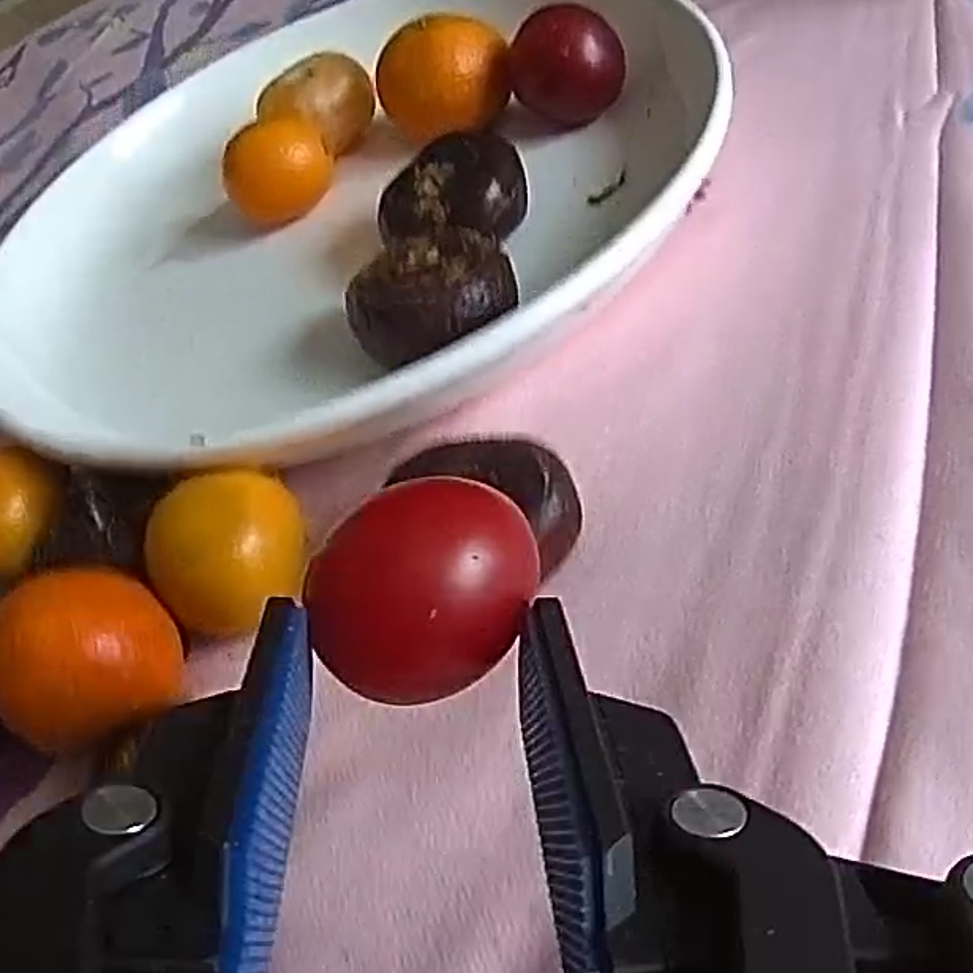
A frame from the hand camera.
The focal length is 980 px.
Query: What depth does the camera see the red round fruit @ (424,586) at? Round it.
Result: 5in
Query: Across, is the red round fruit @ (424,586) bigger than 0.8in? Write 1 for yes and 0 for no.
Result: 1
